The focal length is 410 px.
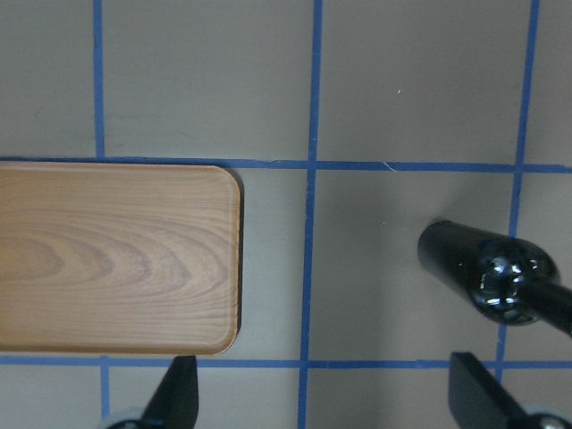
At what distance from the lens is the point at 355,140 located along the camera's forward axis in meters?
0.479

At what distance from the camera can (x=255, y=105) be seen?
472 millimetres

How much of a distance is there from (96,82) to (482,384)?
482 millimetres

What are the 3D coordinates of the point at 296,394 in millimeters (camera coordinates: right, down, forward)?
(10, 222, 515)

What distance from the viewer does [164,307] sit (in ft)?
1.632

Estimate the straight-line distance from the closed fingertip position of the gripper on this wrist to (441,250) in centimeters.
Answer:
29.8

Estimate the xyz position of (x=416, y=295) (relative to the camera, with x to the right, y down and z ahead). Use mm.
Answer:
(156, 96, 503)

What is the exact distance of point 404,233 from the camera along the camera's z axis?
49.4cm

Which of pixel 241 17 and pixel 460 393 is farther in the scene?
pixel 241 17

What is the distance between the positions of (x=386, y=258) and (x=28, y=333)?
441mm

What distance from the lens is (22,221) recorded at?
482 mm

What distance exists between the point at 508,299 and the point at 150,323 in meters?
0.386

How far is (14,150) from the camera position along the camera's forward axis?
0.474 metres

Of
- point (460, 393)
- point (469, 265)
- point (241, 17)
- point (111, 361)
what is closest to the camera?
point (460, 393)

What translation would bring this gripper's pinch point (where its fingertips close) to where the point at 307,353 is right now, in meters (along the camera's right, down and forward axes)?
(0.011, 0.111, 0.349)

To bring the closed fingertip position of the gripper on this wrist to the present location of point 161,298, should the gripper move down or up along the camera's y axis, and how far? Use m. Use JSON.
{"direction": "down", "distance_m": 0.042}

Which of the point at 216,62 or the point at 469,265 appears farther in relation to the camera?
the point at 216,62

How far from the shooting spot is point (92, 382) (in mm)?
508

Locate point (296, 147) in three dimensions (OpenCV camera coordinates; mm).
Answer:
(9, -79, 479)

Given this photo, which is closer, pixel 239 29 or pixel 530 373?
pixel 239 29

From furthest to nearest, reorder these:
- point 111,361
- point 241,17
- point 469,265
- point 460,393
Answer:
point 111,361, point 241,17, point 469,265, point 460,393

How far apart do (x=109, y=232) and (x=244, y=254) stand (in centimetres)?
16.0

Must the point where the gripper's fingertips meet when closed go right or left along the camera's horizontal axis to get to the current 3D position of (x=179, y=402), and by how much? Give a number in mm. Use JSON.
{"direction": "left", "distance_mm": 45}

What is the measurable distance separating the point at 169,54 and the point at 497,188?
409 millimetres

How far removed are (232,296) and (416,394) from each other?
0.857 feet

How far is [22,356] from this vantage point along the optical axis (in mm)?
502

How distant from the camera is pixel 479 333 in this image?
51.1 centimetres
